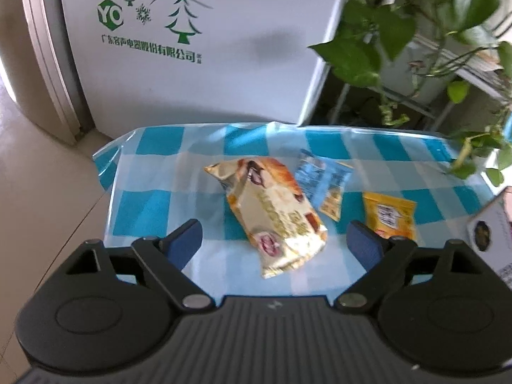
Assuming the white fridge near 207,28 stays put, should the small blue pack near 324,185 be carried down or up in the picture to reach it?
up
Getting the white fridge near 207,28 to the yellow pack near 390,215 means moving it which way on screen, right or left?
right
Which way along the image's horizontal axis does the yellow pack near 390,215 need to go to meet the large cream bread pack near 278,213? Reply with left or right.
left
To put the white fridge near 207,28 where the small blue pack near 324,185 is, should it go right or left in the photo?
right
The white fridge near 207,28 is the goal: which vertical direction on screen gets the yellow pack near 390,215 there?
up
Based on the photo, is the large cream bread pack near 278,213 narrow enough to grip with fingers that open to 5 in?
yes
Relative to the photo, should the white fridge near 207,28 be pushed down or up so it arrives at the large cream bread pack near 278,213?
down
